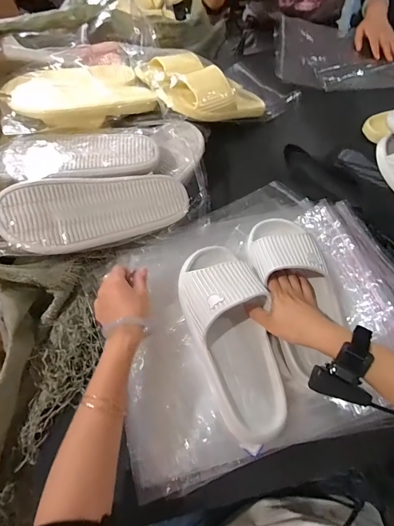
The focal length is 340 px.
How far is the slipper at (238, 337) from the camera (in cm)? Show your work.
Edges: (205, 247), (274, 437)
Physical size parallel to the image plane ≈ 27.9 cm
Apparent size = √((274 - 205)² + (437 - 247)²) = 202 px
Depth = focal length · physical size / apparent size = 340 · 27.9 / 202 = 47.0 cm
